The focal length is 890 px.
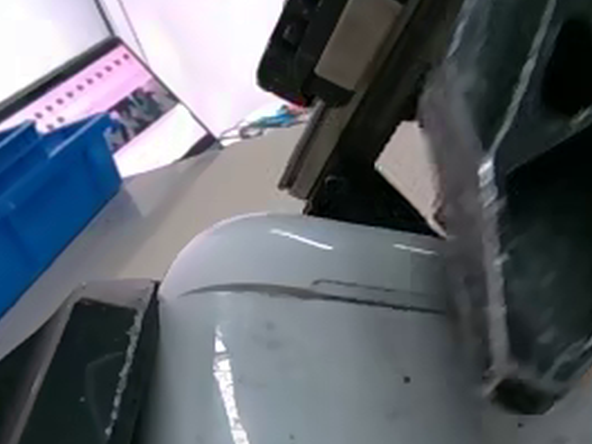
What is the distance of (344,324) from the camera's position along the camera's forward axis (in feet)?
0.27

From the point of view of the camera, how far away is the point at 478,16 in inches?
2.59

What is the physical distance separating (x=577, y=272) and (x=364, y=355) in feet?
0.08

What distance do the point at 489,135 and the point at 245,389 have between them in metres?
0.03

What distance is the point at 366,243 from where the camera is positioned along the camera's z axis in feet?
0.29

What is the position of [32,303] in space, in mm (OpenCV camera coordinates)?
(-168, 52, 561)

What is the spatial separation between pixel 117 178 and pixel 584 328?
696 mm

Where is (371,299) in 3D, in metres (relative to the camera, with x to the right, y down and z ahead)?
(0.007, 0.007, 0.083)

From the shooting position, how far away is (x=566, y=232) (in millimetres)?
63

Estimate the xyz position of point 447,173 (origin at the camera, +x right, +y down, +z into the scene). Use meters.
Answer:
(0.011, -0.003, 0.065)

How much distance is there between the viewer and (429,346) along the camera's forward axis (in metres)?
0.08

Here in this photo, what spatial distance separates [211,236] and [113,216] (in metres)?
0.60

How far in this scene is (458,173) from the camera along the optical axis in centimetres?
6.3

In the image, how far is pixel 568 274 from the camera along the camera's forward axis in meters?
0.06

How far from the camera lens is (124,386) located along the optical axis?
0.07 meters

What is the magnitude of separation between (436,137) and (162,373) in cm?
3.2

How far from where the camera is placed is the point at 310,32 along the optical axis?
11.5cm

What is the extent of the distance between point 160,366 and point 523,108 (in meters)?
0.04
